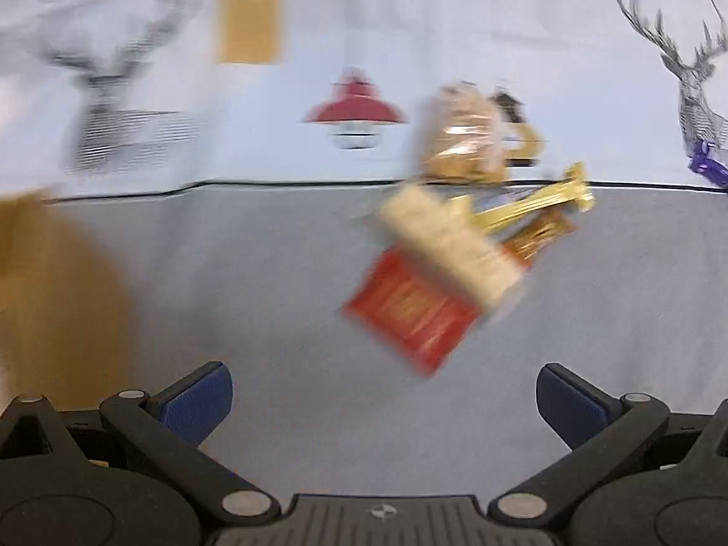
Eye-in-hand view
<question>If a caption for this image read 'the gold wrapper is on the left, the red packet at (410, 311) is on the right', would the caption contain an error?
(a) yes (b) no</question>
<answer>a</answer>
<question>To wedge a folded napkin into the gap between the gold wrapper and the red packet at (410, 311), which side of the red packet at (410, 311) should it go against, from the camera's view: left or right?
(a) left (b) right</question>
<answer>b</answer>
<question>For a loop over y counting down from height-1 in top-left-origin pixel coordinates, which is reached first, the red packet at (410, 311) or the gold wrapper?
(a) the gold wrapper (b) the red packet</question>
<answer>b</answer>
